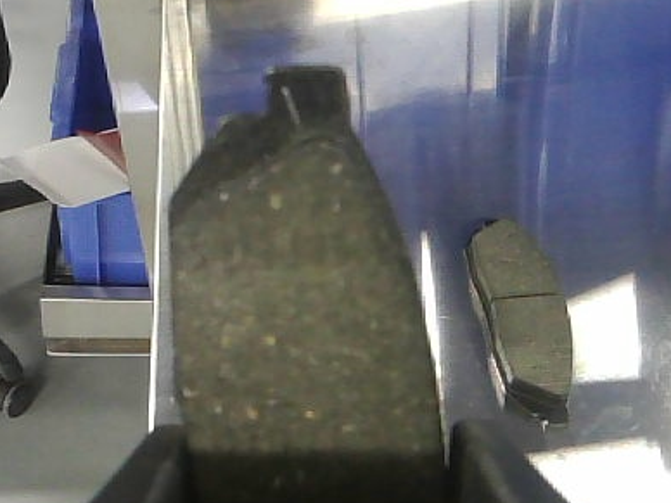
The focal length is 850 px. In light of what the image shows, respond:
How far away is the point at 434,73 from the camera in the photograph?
0.517m

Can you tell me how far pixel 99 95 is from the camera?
101.5 cm

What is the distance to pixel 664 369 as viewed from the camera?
1.188ft

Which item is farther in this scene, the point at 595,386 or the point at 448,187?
the point at 448,187

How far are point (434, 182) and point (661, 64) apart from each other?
18.4 centimetres

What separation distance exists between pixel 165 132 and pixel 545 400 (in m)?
0.263

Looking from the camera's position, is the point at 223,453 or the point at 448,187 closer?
the point at 223,453

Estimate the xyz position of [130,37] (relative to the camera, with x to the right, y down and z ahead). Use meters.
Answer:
(-0.162, -0.169, 0.674)

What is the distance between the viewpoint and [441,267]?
0.406 m

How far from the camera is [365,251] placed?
0.109m

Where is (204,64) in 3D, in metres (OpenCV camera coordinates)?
(-0.081, -0.115, 0.528)

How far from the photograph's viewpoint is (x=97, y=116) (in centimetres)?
100.3

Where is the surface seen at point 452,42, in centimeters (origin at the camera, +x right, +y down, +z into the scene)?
(7.3, -13.1, 53.7)

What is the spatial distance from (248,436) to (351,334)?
18mm

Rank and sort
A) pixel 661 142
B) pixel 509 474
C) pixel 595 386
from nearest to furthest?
1. pixel 509 474
2. pixel 595 386
3. pixel 661 142

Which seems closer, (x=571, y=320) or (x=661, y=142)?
(x=571, y=320)

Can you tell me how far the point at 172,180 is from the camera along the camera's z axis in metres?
0.448

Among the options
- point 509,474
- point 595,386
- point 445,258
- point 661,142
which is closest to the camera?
point 509,474

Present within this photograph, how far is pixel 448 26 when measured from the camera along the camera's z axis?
0.547 meters

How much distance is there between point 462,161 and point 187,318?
36.7 cm

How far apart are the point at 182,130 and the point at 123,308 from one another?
0.541 m

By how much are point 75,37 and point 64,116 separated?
0.399ft

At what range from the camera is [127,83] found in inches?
27.25
